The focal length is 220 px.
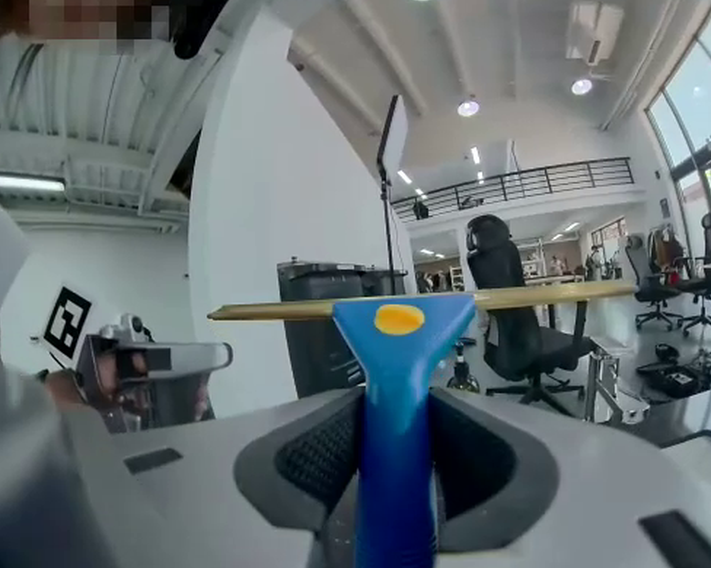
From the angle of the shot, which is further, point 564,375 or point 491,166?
point 491,166

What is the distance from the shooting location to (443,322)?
0.366ft

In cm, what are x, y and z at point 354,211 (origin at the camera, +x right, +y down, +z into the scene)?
(-2.3, -88.7, 266.6)

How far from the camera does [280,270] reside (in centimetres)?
110.9

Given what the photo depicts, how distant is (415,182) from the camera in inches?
289.95

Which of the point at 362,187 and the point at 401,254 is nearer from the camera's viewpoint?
the point at 362,187

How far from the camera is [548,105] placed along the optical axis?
11.462ft

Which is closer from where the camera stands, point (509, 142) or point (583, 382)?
point (583, 382)

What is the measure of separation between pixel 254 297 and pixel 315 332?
17.16 inches

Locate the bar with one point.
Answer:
(279, 310)

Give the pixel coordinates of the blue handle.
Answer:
[395, 474]

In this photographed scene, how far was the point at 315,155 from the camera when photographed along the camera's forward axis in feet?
7.272

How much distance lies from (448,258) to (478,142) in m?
3.825

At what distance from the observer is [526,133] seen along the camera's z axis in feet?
13.922

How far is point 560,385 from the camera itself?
89.1 cm

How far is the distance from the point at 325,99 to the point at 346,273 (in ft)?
19.683

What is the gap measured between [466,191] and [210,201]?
21.427 ft

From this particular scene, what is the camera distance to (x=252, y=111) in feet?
2.373

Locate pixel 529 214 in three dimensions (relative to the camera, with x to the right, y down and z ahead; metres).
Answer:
(4.231, -1.768, 4.284)
